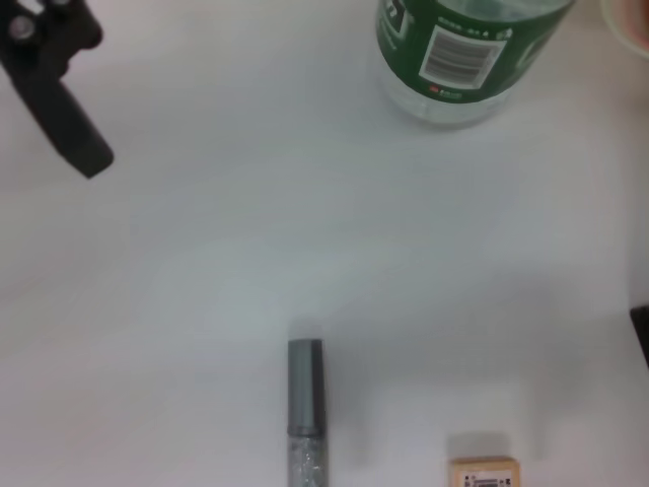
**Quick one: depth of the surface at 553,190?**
roughly 9.4in

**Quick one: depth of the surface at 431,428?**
roughly 8.7in

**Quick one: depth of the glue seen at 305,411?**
roughly 8.3in

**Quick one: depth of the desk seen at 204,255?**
roughly 9.2in

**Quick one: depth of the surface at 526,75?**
roughly 9.7in

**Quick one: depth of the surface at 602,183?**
roughly 9.4in

